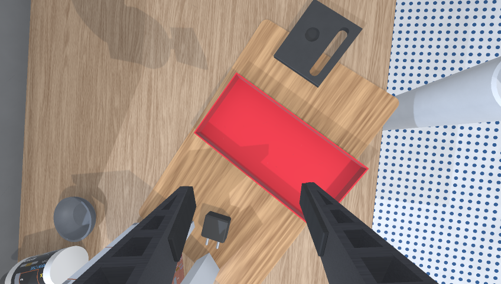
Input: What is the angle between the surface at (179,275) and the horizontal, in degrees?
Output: 90°.
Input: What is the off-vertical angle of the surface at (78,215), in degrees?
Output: 90°.
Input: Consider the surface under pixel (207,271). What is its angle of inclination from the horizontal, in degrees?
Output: 90°.
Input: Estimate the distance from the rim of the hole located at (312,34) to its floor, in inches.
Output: 0.2 in.
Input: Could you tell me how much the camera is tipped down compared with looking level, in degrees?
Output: 81°.
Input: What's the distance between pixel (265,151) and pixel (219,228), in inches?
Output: 5.6 in.
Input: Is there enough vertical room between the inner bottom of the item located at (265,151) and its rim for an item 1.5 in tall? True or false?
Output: False.
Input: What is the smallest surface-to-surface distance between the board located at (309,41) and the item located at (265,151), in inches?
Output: 2.2 in.
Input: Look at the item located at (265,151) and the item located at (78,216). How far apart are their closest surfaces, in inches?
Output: 9.6 in.
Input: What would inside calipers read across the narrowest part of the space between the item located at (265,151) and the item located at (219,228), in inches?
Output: 3.1 in.
